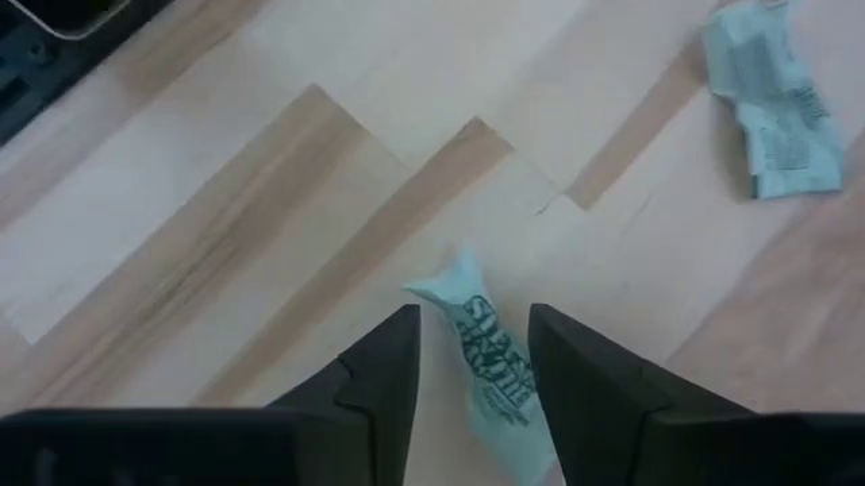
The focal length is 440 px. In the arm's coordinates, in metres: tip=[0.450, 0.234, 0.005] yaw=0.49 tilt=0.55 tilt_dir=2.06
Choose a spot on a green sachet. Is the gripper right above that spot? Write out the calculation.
Green sachet: pixel (489, 353)
Spot straight below the gripper: (473, 320)
Gap right in the image ~ 0.005 m
Gap up in the image ~ -0.008 m
Image right, in the arm's axes = (cos(yaw), sin(yaw)) = (cos(0.49), sin(0.49)) = (0.882, 0.471)
Image up, in the arm's axes = (-sin(yaw), cos(yaw)) = (-0.471, 0.882)
Move = gap right * image right + gap up * image up = 0.005 * (0.882, 0.471) + (-0.008) * (-0.471, 0.882) = (0.008, -0.005) m
Goal = tip + move = (0.450, 0.234) + (0.008, -0.005) = (0.458, 0.229) m
Distance to move = sqrt(0.008**2 + (-0.005)**2) = 0.009 m
Lined up (within 0.02 m)? 0.009 < 0.02, so yes
